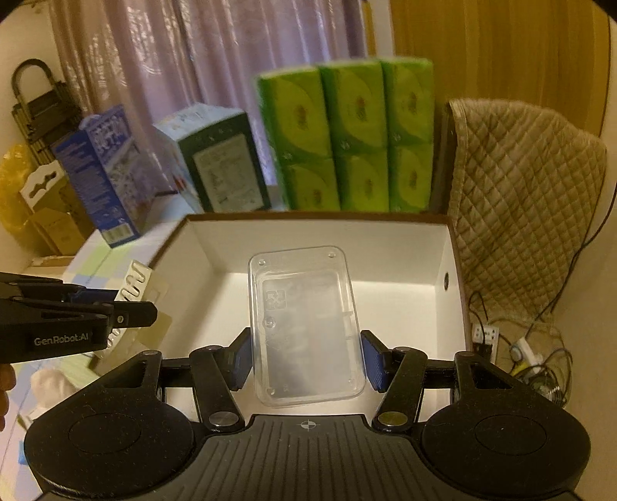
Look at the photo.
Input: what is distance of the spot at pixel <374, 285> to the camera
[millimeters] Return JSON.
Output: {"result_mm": 383}
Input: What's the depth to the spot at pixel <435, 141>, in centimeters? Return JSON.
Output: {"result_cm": 46}
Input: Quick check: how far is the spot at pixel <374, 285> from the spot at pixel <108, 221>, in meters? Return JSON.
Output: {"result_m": 0.56}
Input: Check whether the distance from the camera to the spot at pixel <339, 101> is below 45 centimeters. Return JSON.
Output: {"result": true}
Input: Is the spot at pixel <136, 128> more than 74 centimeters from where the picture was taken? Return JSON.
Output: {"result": true}
